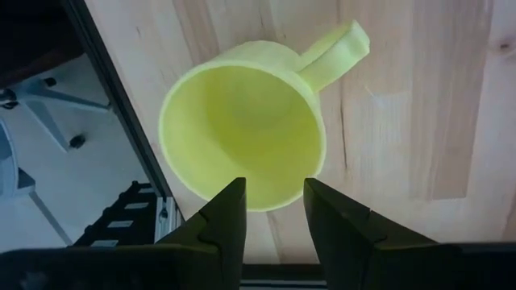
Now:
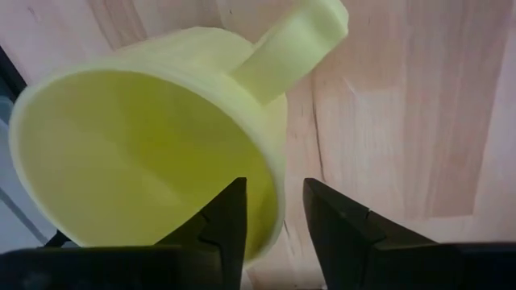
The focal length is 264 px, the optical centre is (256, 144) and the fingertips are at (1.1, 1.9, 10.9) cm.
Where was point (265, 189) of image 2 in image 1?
[313, 163]
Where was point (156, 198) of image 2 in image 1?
[225, 167]
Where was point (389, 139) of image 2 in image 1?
[398, 133]
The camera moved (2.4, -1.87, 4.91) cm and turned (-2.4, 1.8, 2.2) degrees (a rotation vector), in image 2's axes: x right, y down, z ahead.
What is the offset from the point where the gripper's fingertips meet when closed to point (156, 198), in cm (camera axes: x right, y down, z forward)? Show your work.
Same point in image 1: (225, 167)
Lens distortion: small
With the camera's turn undone = (225, 167) rotated by (2.4, -1.8, -2.2) degrees = (217, 157)
Shift in x = 217 - 156 = 61 px
Pixels from centre = 217 - 256 = -39 px
Depth = (focal length · move right - pixels from centre · move ahead) / shift = (264 · 2.4 - (-39) · 4.91) / 61 = (633.6 - (-191.49)) / 61 = 825.09 / 61 = 13.5 cm
Right of the camera = (x - centre x) · depth / focal length = (156 - 256) · 13.5 / 264 = -5.1 cm
Down from the camera = (y - centre y) · depth / focal length = (198 - 144) · 13.5 / 264 = 2.8 cm
Offset = (right, down, depth) - fingertips = (-5.1, 2.8, 13.5) - (1.1, 1.9, 10.9) = (-6.2, 0.9, 2.6) cm
If I closed now, would that point be between the fingertips? no
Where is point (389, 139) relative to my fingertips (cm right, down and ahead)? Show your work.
Same point in image 1: (398, 133)
Lens distortion: small
With the camera's turn undone = (398, 133) rotated by (2.4, -1.8, -2.2) degrees = (387, 117)
Shift in y = 117 - 139 = -22 px
Pixels from centre = 117 - 144 = -27 px
Depth = (focal length · move down - pixels from centre · move ahead) / shift = (264 · (-1.87) - (-27) · 4.91) / (-22) = (-493.68 - (-132.57)) / (-22) = -361.11 / (-22) = 16.4 cm
Right of the camera = (x - centre x) · depth / focal length = (389 - 256) · 16.4 / 264 = 8.3 cm
Down from the camera = (y - centre y) · depth / focal length = (139 - 144) · 16.4 / 264 = -0.3 cm
Offset = (right, down, depth) - fingertips = (8.3, -0.3, 16.4) - (1.1, 1.9, 10.9) = (7.2, -2.2, 5.5) cm
If I closed now, would that point be between the fingertips? no
